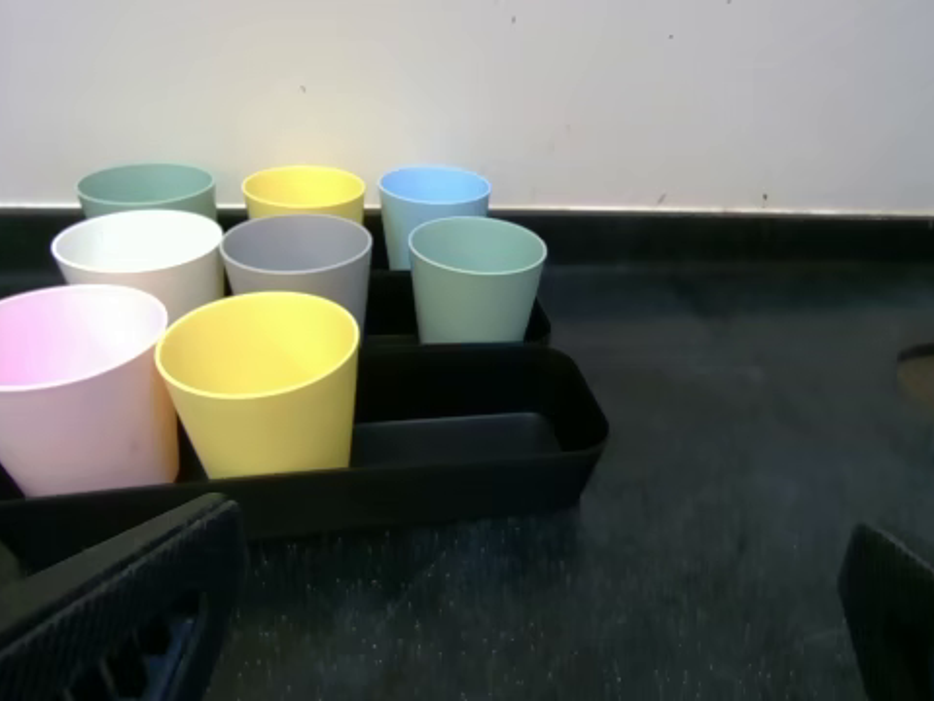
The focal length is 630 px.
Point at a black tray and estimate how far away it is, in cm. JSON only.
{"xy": [481, 429], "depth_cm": 34.0}
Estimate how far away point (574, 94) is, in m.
0.466
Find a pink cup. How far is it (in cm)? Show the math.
Location: (41, 361)
Opposite edges: (42, 290), (62, 492)
Apparent size = √((62 - 42)² + (492 - 290)²) = 203 px
True size ≈ 8.3 cm
Distance = focal length · true size / apparent size = 630 · 8.3 / 203 = 25.8 cm
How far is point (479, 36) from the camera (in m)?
0.428
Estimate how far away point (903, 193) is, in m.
0.589
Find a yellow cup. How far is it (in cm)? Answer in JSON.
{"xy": [257, 357], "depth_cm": 28.2}
